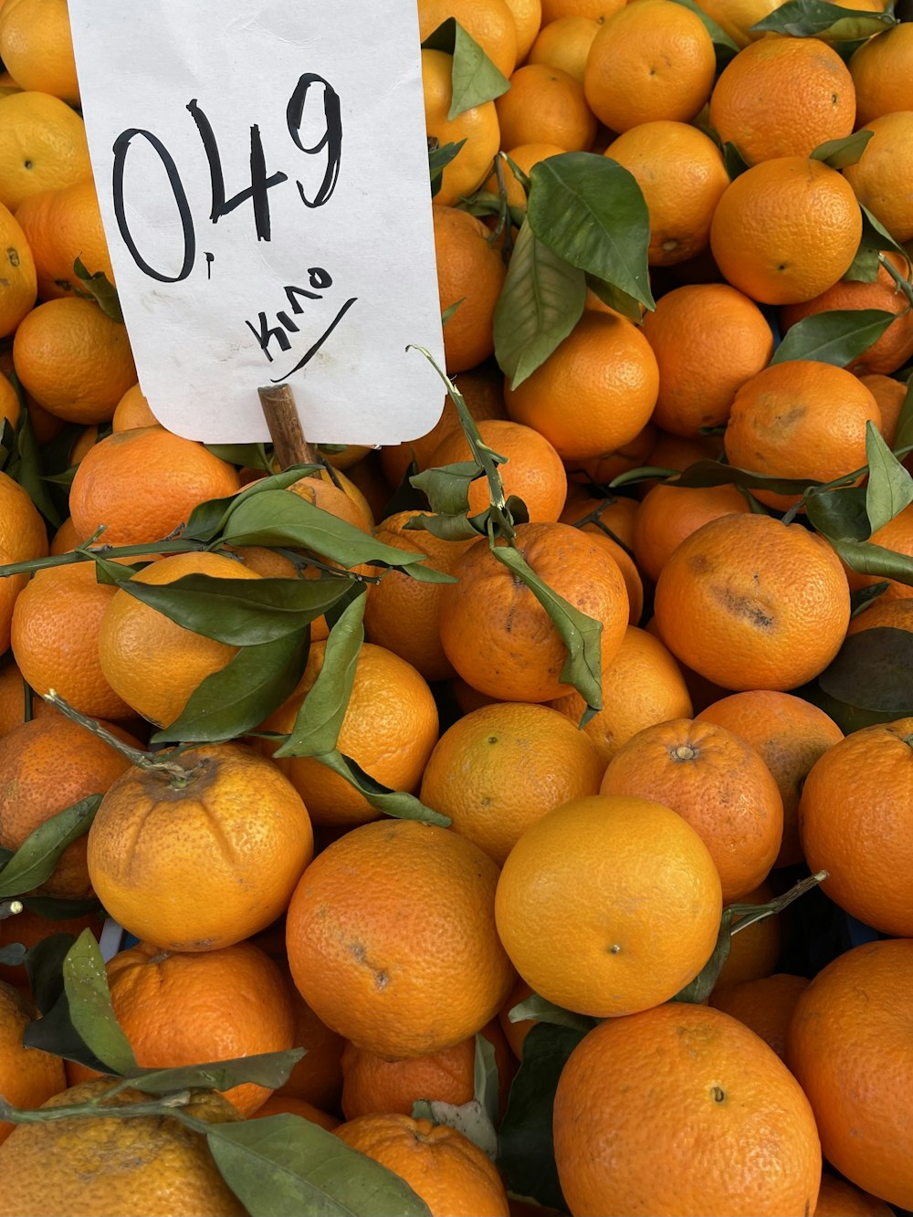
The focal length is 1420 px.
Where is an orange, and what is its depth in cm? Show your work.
Position in the image: (398, 938)
Edge pixels: (367, 824), (430, 1053)
Apparent span = √((430 - 367)² + (1053 - 824)²) = 238 px
Physical span ≈ 7.8 cm
Depth = focal length · physical span / apparent span = 1420 · 7.8 / 238 = 46.5 cm
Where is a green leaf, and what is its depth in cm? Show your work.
Position in the image: (240, 603)
Edge pixels: (120, 587), (332, 603)
Apparent span = √((332 - 120)² + (603 - 587)²) = 213 px
Physical span ≈ 7.3 cm
Depth = focal length · physical span / apparent span = 1420 · 7.3 / 213 = 48.7 cm
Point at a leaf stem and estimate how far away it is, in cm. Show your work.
Position in the image: (127, 749)
Edge pixels: (44, 697), (190, 781)
Apparent span = √((190 - 44)² + (781 - 697)²) = 168 px
Physical span ≈ 5.6 cm
Depth = focal length · physical span / apparent span = 1420 · 5.6 / 168 = 47.3 cm
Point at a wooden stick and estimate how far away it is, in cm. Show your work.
Position in the image: (285, 426)
Edge pixels: (269, 384), (301, 464)
Apparent span = √((301 - 269)² + (464 - 384)²) = 86 px
Physical span ≈ 3.6 cm
Depth = focal length · physical span / apparent span = 1420 · 3.6 / 86 = 59.4 cm
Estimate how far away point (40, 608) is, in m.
0.543
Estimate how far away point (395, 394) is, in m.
0.594
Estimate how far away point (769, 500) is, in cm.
64.5
